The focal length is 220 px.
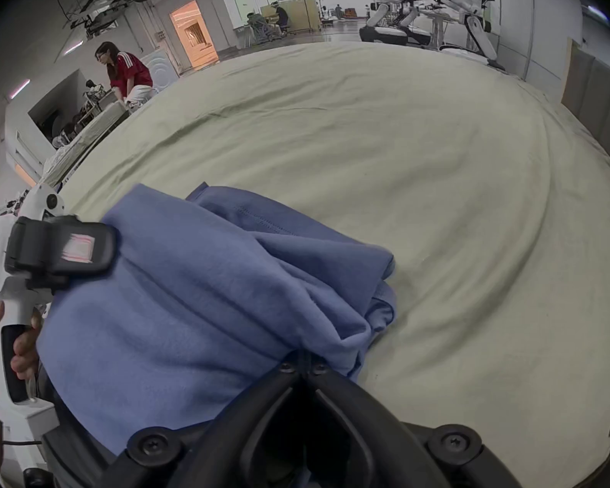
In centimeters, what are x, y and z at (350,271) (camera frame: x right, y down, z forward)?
(2.2, 1.3, 10.2)

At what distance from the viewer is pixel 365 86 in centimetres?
26.0

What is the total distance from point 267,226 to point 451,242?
0.386ft

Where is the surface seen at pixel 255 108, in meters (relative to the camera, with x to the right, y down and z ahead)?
(-0.067, -0.190, 0.263)

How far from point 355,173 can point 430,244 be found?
0.074 metres

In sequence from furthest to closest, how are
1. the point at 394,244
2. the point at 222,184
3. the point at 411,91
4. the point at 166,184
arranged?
the point at 411,91 → the point at 166,184 → the point at 222,184 → the point at 394,244

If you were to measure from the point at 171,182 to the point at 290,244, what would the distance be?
17.8 cm

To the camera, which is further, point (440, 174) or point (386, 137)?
point (386, 137)

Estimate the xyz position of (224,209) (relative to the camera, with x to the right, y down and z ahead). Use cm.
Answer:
(-5.3, -2.3, 13.8)

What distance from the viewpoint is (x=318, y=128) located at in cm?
20.1

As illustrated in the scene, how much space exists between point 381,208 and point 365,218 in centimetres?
1.3

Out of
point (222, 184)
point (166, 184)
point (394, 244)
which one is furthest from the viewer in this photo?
point (166, 184)

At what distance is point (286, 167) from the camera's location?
0.564ft

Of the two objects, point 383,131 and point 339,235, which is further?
point 383,131

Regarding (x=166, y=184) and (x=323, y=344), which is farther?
(x=166, y=184)

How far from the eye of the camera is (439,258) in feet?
0.382

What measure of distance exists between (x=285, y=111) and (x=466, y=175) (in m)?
0.209

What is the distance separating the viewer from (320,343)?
0.268 feet

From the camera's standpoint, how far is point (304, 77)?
1.052ft

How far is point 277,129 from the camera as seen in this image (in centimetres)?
21.2

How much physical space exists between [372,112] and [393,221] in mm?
153

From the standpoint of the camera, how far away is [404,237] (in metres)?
0.126

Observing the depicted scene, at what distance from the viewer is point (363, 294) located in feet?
0.326
